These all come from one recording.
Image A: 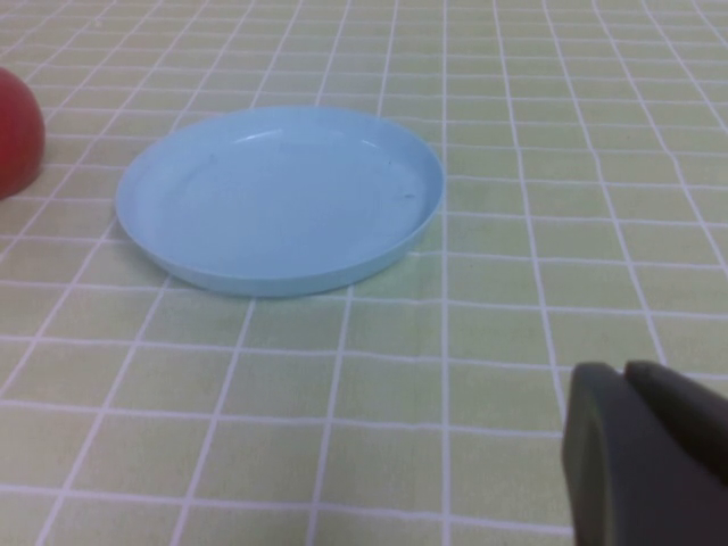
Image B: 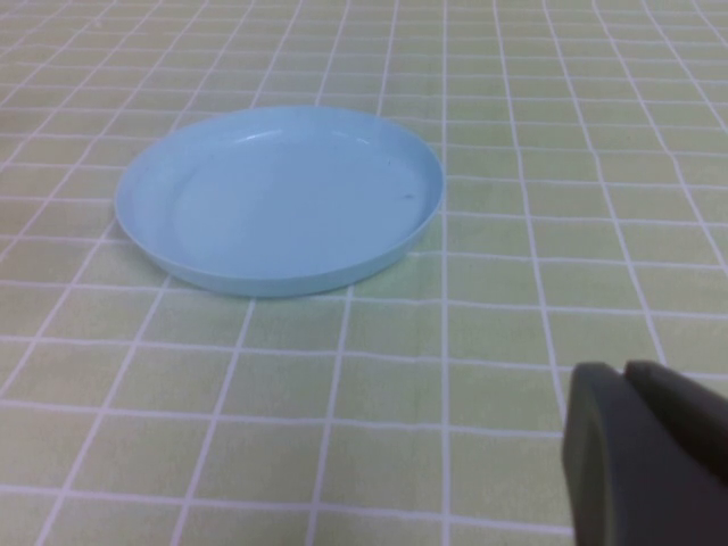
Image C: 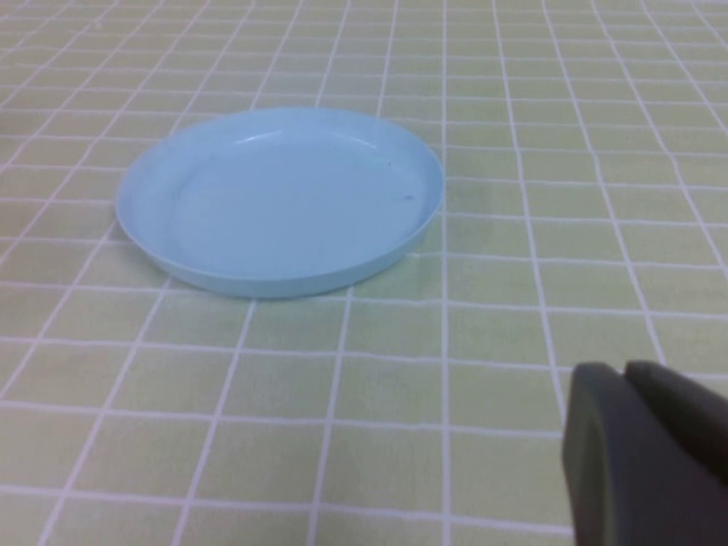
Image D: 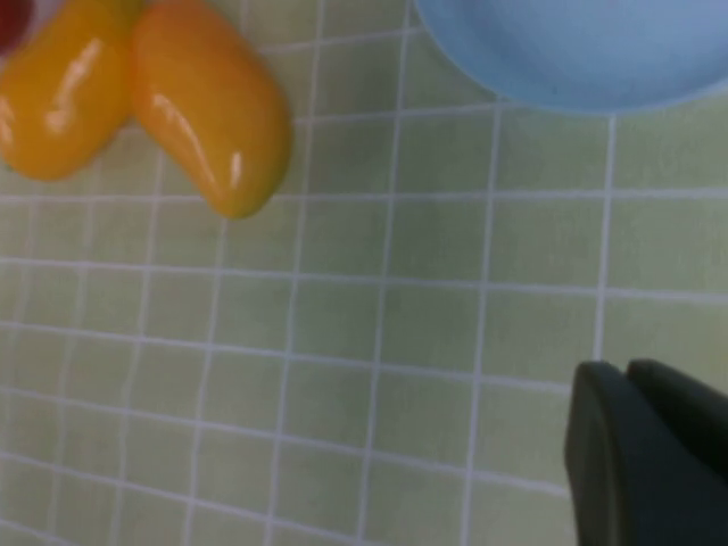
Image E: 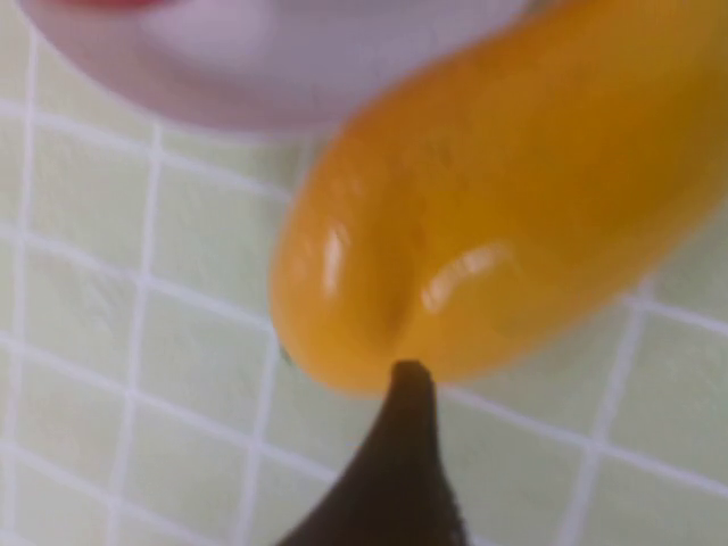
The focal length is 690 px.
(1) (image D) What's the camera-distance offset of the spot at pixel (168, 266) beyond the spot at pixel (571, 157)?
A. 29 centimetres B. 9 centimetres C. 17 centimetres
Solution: B.
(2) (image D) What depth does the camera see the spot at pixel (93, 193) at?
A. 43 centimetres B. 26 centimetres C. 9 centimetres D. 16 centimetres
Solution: A.
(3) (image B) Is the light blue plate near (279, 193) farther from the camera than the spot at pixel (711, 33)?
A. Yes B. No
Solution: B.
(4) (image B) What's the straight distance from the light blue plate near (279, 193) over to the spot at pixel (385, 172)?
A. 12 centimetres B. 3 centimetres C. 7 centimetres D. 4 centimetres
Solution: C.
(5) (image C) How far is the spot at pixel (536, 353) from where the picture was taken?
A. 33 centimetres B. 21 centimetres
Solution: A.
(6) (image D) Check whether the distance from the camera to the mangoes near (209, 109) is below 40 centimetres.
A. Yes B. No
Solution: A.
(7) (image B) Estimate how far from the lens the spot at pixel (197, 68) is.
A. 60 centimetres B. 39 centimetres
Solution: A.
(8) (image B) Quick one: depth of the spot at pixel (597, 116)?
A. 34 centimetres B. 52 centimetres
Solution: B.
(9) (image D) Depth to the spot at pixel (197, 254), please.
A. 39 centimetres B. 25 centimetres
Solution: A.
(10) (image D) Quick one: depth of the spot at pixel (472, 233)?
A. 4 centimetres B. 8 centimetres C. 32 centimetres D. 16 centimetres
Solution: C.
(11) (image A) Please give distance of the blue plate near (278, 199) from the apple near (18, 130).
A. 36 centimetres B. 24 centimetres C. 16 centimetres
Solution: C.
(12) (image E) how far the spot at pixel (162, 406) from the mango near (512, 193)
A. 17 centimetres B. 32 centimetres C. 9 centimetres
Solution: A.
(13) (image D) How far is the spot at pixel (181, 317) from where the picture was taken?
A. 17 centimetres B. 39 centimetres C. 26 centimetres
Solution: B.
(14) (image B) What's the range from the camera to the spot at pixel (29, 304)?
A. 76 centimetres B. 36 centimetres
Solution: B.
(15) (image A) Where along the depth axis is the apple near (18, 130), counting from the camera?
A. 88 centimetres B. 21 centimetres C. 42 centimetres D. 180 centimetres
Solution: C.
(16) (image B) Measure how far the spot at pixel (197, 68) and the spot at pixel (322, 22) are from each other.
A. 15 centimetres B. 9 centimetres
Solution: A.
